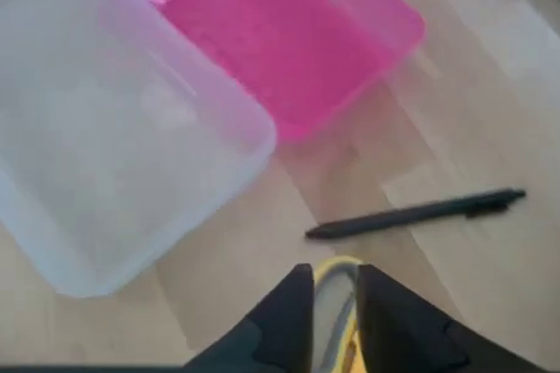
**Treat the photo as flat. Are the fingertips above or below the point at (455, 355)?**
above

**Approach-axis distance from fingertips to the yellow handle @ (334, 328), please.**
around 86 millimeters

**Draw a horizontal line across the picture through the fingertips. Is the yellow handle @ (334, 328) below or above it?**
below

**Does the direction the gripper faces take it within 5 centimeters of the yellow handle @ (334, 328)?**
no

